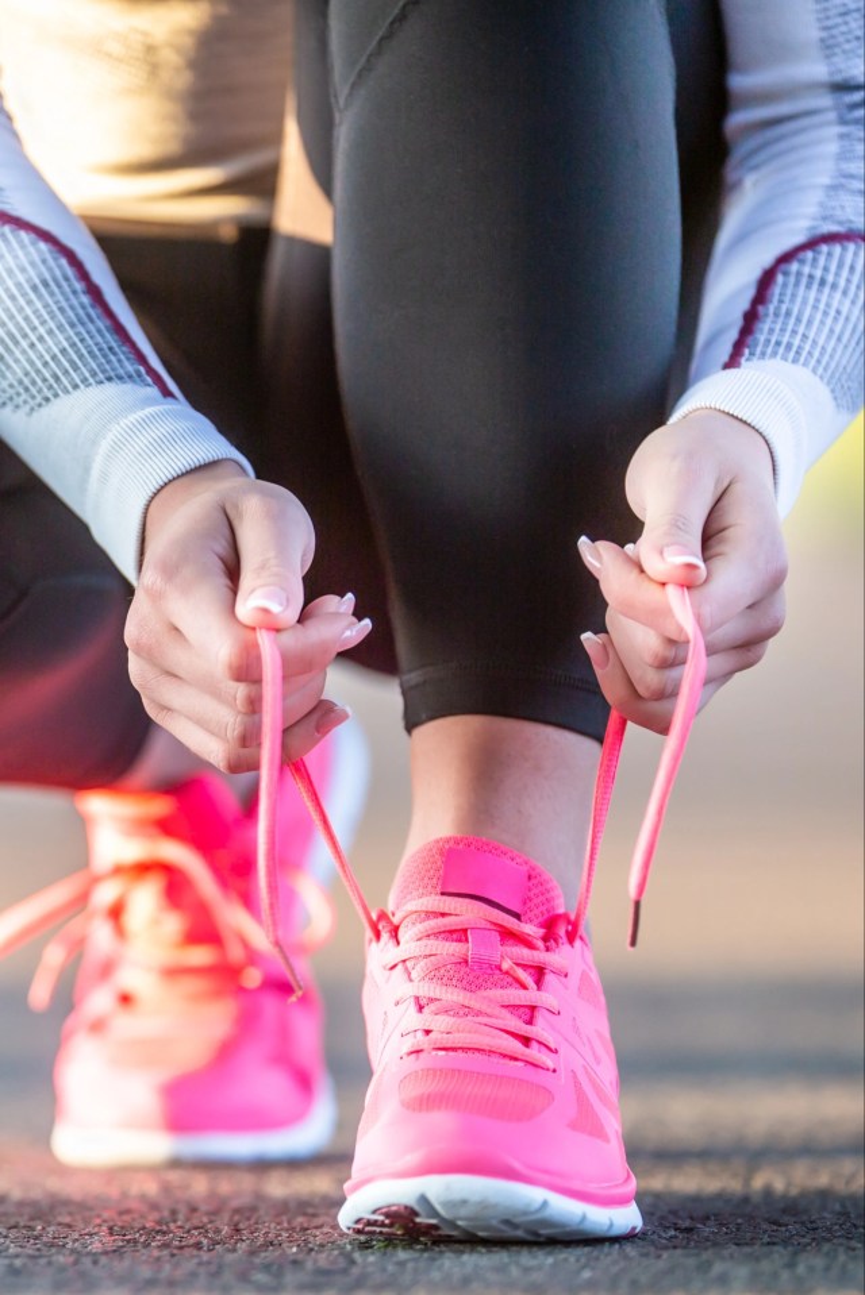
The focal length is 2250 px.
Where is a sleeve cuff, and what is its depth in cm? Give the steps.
Position in the image: (146, 473)
Endpoints: (96, 540), (195, 411)
Size in the image = sqrt((195 - 96)^2 + (540 - 411)^2) = 163 px
True size ≈ 5.8 cm
Depth = focal length * true size / size in the image = 2250 * 5.8 / 163 = 80.1 cm
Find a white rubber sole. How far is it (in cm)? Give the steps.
Position in the image: (477, 1211)
Endpoints: (345, 1206), (639, 1220)
Size in the image = sqrt((639 - 345)^2 + (1220 - 1206)^2) = 294 px
True size ≈ 9.5 cm
Depth = focal length * true size / size in the image = 2250 * 9.5 / 294 = 72.7 cm
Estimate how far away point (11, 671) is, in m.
0.990
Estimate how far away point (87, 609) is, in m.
1.011
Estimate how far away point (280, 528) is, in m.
0.732
